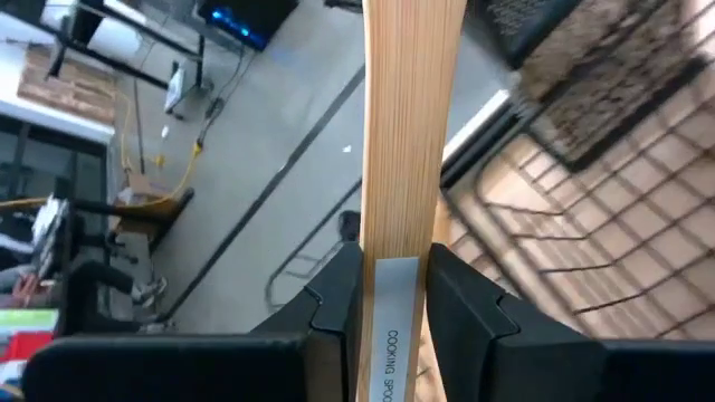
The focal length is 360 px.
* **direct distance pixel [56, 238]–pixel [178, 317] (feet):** 3
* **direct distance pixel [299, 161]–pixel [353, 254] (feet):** 7
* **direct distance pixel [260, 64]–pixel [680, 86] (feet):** 9
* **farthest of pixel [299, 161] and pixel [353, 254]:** pixel [299, 161]
